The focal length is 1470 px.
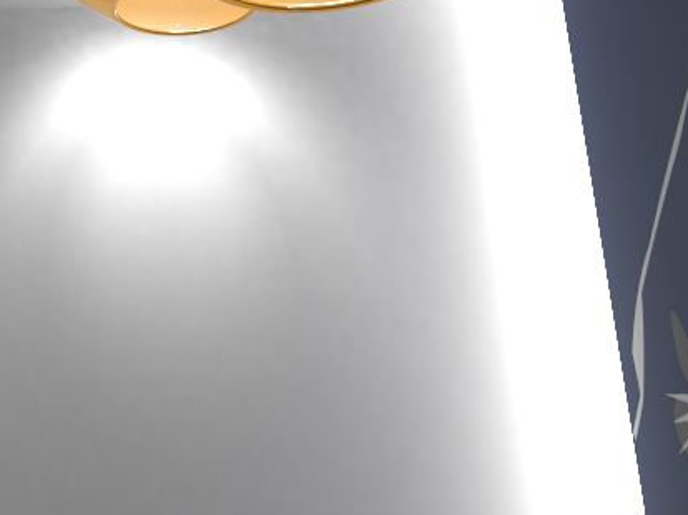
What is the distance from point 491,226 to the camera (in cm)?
504

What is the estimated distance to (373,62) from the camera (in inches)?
202

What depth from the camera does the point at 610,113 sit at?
15.1 ft

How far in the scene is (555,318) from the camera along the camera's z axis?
4.99 meters

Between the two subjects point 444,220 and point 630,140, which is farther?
point 444,220

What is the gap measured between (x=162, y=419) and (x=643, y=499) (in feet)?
5.07

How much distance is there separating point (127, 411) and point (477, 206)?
1.36 m

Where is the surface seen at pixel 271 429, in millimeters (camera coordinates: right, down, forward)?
(-232, 553, 4739)

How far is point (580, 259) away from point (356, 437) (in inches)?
39.7

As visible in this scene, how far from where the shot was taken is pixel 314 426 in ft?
15.6

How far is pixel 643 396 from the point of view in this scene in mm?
4488

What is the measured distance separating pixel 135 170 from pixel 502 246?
4.08 feet

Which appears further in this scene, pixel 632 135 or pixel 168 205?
pixel 168 205

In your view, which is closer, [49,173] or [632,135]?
[632,135]

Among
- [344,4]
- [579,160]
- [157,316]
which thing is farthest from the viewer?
[579,160]

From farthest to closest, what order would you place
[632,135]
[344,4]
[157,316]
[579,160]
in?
[579,160], [157,316], [632,135], [344,4]

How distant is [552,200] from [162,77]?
1.38 metres

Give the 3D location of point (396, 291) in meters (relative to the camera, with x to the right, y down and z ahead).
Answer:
(0.18, 0.11, 4.93)

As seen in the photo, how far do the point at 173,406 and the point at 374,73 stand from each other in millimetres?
1333

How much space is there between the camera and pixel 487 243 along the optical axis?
16.5 ft

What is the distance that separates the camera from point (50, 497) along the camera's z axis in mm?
4580

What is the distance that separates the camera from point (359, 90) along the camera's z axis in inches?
200

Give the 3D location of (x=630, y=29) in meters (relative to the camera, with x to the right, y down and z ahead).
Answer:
(0.85, -0.67, 4.39)
